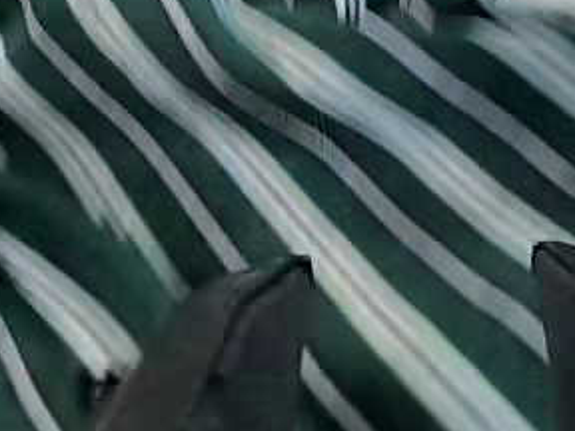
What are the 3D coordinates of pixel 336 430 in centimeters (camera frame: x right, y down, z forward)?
(1.2, 5.2, 14.3)

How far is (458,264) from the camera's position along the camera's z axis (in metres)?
0.15

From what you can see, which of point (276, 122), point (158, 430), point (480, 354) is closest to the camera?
point (158, 430)

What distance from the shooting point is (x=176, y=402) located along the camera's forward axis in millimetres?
62

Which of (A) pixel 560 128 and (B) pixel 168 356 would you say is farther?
(A) pixel 560 128

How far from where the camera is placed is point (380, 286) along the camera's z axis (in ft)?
0.52

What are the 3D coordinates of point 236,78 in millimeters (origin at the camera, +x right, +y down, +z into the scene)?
(-17, -46, 211)

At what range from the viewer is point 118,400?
0.06 m

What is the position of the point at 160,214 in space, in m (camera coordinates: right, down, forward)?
(-0.038, 0.000, 0.189)

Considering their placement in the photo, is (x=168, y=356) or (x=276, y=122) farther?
(x=276, y=122)

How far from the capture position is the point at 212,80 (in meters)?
0.21

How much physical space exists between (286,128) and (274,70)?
0.02 meters

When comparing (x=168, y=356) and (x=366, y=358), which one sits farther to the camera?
(x=366, y=358)

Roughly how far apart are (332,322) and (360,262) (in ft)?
0.06

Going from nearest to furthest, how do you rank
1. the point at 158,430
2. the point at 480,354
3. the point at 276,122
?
the point at 158,430
the point at 480,354
the point at 276,122

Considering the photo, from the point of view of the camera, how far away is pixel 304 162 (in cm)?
18.5

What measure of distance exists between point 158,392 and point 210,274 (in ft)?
0.36

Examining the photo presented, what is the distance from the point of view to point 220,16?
0.22 meters

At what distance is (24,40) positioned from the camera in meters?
0.24

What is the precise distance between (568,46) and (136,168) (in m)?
0.14

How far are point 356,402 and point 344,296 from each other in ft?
0.09

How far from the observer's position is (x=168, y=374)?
0.213 ft

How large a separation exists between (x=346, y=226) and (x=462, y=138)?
1.65 inches
